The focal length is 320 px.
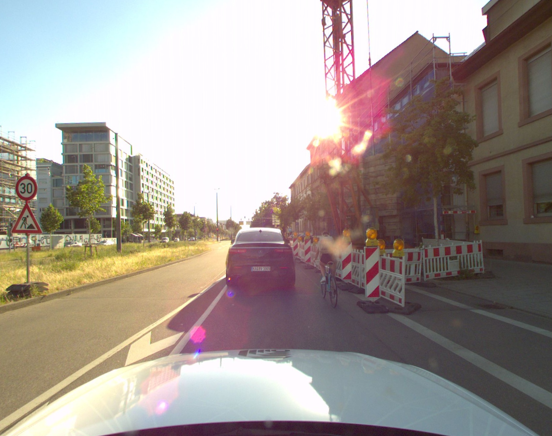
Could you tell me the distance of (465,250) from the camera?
32.0 ft

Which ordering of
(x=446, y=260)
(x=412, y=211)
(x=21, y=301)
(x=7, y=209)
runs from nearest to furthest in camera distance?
(x=21, y=301)
(x=446, y=260)
(x=412, y=211)
(x=7, y=209)

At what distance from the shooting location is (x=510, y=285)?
8.42m

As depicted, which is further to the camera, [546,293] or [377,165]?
[377,165]

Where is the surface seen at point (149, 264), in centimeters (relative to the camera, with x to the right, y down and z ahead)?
(-585, 212, 1407)

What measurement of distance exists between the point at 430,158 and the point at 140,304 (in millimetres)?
9259

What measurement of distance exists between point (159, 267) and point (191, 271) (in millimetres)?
2081

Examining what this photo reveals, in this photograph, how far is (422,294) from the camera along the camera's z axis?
789 cm

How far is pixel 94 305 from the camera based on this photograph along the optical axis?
22.0 ft

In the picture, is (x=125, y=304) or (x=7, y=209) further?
(x=7, y=209)

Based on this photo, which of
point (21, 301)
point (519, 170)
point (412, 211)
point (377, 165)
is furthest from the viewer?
point (412, 211)

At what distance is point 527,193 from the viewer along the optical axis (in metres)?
12.0

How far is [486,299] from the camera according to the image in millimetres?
7287

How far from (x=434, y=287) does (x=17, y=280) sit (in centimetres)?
1245

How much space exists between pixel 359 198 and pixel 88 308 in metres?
11.5

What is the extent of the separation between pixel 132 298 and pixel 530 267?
12221 millimetres

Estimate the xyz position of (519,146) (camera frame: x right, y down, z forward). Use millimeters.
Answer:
(8952, -2570, 12294)

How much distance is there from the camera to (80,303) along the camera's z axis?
6979mm

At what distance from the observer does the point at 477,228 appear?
47.0 feet

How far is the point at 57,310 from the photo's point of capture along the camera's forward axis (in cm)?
636

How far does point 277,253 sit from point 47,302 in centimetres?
559

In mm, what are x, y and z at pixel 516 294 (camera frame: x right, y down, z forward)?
(5424, 1721, 7423)
